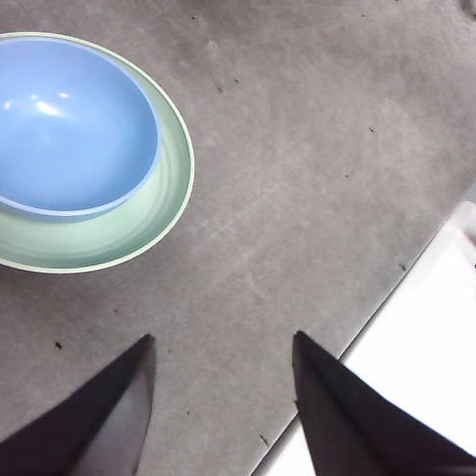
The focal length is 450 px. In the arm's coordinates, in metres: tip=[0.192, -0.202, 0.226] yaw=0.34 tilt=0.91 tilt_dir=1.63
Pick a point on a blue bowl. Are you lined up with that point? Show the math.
Blue bowl: at (45, 124)
Going straight down, the gripper lands at: (123, 428)
Error right in the image ≈ -0.083 m
Error up in the image ≈ 0.211 m
Image right, in the arm's axes = (cos(yaw), sin(yaw)) = (cos(0.34), sin(0.34)) = (0.943, 0.333)
Image up, in the arm's axes = (-sin(yaw), cos(yaw)) = (-0.333, 0.943)
Move = error right × image right + error up × image up = -0.083 × (0.943, 0.333) + 0.211 × (-0.333, 0.943) = (-0.149, 0.171) m
New position = tip + move = (0.192, -0.202) + (-0.149, 0.171) = (0.043, -0.031) m
Length of the move = √((-0.149)² + 0.171²) = 0.227 m
Lined up (within 0.02 m)? 0.227 ≥ 0.02, so no
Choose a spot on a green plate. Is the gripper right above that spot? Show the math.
Green plate: at (18, 242)
Going straight down, the gripper lands at: (123, 428)
Error right in the image ≈ -0.083 m
Error up in the image ≈ 0.108 m
Image right, in the arm's axes = (cos(yaw), sin(yaw)) = (cos(0.34), sin(0.34)) = (0.943, 0.333)
Image up, in the arm's axes = (-sin(yaw), cos(yaw)) = (-0.333, 0.943)
Move = error right × image right + error up × image up = -0.083 × (0.943, 0.333) + 0.108 × (-0.333, 0.943) = (-0.114, 0.074) m
New position = tip + move = (0.192, -0.202) + (-0.114, 0.074) = (0.078, -0.128) m
Length of the move = √((-0.114)² + 0.074²) = 0.136 m
Lined up (within 0.02 m)? 0.136 ≥ 0.02, so no
